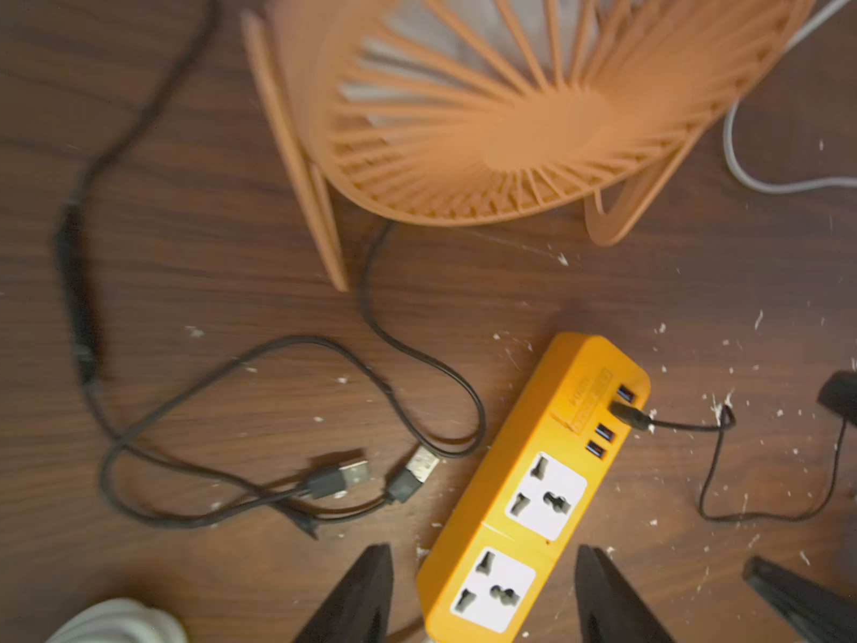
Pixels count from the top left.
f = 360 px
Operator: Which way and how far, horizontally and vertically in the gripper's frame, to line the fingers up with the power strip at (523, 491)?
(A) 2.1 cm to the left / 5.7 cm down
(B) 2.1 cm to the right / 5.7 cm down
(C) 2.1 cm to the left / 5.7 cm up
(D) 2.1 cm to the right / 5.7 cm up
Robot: (B) 2.1 cm to the right / 5.7 cm down
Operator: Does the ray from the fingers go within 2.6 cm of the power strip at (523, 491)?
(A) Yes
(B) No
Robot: (B) No
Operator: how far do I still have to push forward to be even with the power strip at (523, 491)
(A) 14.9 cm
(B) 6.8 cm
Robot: (B) 6.8 cm
